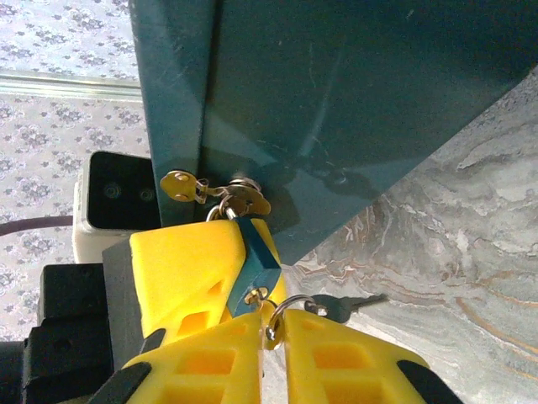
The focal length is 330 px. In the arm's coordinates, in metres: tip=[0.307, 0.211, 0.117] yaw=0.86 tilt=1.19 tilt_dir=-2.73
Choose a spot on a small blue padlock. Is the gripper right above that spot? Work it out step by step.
Small blue padlock: at (257, 257)
Where the gripper would land: (495, 282)
Error right in the image ≈ -0.008 m
Error up in the image ≈ 0.018 m
Image right, in the arm's axes = (cos(yaw), sin(yaw)) = (cos(0.86), sin(0.86)) = (0.652, 0.758)
Image up, in the arm's axes = (-sin(yaw), cos(yaw)) = (-0.758, 0.652)
Move = error right · image right + error up · image up = -0.008 · (0.652, 0.758) + 0.018 · (-0.758, 0.652) = (-0.019, 0.006) m
New position = tip + move = (0.307, 0.211) + (-0.019, 0.006) = (0.288, 0.217) m
Distance to move = √((-0.019)² + 0.006²) = 0.01992 m
Lined up (within 0.02 m)? 0.01992 < 0.02, so yes
